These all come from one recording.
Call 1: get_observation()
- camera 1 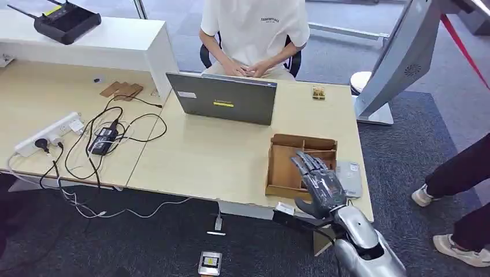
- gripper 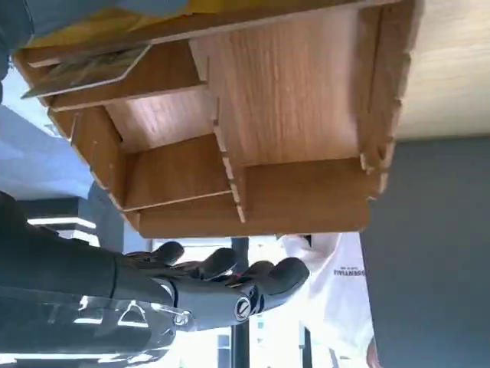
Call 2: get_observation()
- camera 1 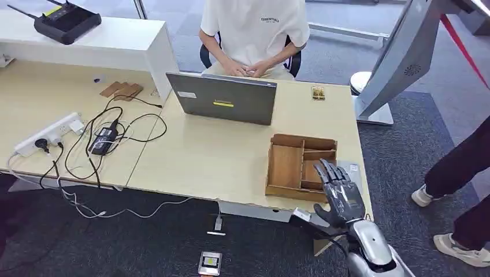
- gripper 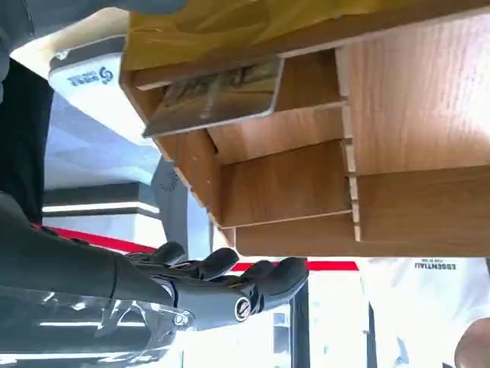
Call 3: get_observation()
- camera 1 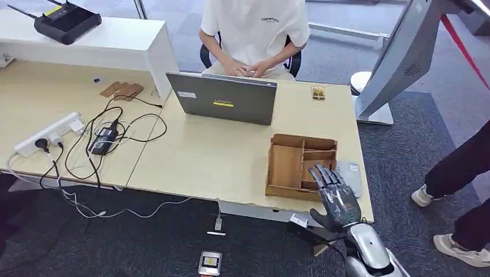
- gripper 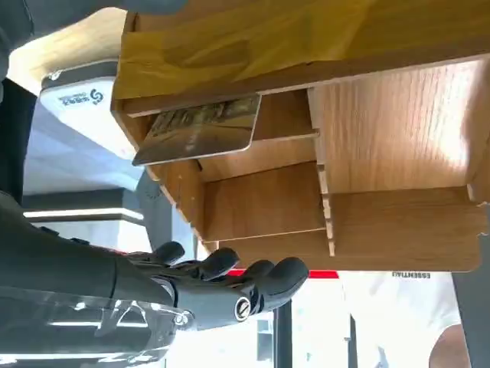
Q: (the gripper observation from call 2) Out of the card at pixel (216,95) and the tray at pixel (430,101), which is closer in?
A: Looks like the card.
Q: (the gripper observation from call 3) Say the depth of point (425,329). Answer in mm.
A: About 865 mm.
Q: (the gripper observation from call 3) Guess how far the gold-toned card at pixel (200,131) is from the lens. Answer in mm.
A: Roughly 145 mm.
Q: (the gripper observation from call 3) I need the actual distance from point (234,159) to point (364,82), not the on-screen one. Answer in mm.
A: Estimated: 106 mm.
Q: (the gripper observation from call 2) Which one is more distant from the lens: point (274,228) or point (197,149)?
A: Point (274,228) sits farther back.
